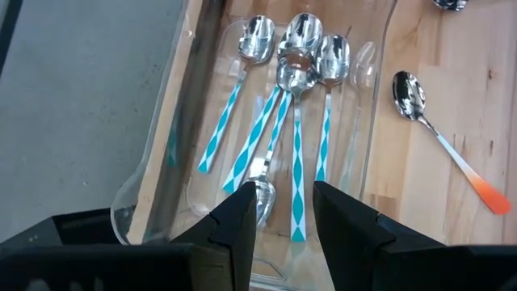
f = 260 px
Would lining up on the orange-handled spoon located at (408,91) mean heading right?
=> yes
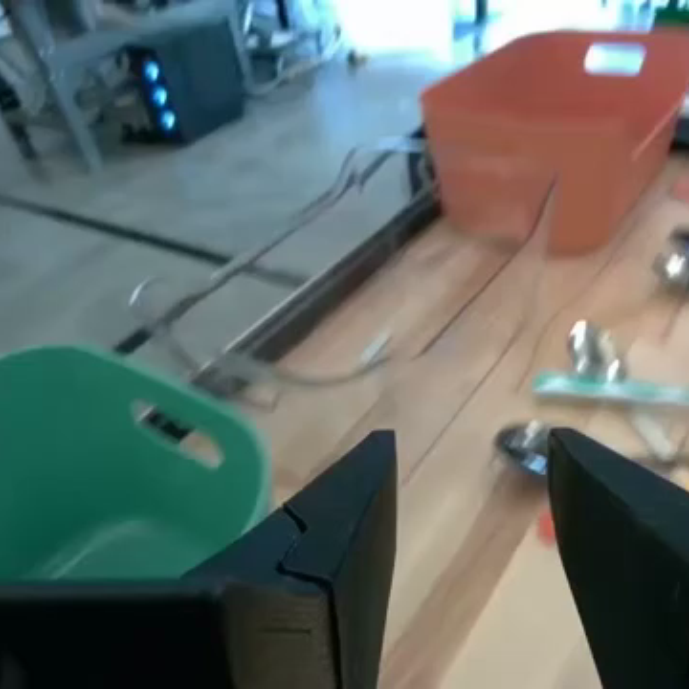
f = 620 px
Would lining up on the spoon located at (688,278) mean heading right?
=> yes
